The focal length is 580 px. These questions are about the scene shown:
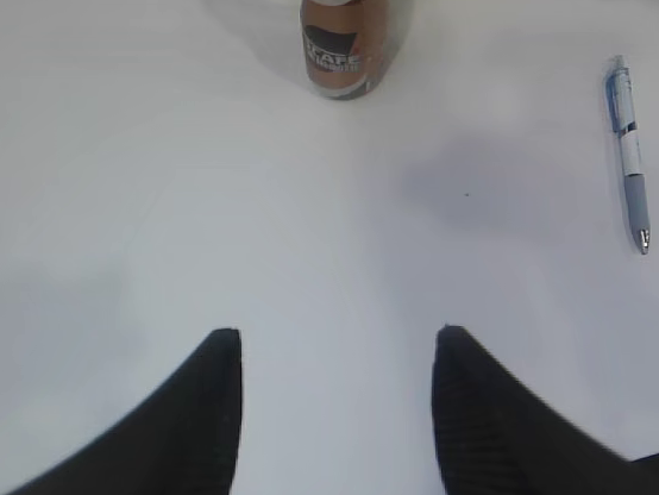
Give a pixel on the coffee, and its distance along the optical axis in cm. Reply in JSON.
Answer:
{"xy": [343, 33], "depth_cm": 35.2}

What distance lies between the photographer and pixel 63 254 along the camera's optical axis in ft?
1.361

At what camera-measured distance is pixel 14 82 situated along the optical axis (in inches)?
17.52

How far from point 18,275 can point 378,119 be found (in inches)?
10.99

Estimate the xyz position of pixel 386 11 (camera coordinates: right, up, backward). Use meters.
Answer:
(0.036, 0.149, -0.364)

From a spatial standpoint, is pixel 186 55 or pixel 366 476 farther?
pixel 186 55

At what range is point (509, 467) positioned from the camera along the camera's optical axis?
0.262 ft

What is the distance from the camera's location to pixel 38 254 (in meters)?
0.415

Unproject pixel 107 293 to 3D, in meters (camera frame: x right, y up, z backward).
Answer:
(-0.153, -0.031, -0.408)

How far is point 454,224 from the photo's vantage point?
1.355ft

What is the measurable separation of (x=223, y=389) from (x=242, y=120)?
1.171ft

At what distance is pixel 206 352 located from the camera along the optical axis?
10.6 cm

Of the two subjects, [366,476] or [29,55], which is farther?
[29,55]

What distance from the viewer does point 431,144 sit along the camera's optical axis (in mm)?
426

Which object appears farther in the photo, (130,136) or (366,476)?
(130,136)

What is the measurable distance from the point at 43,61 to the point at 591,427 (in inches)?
18.52

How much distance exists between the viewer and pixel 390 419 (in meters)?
0.386

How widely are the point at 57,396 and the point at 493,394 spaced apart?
0.372m
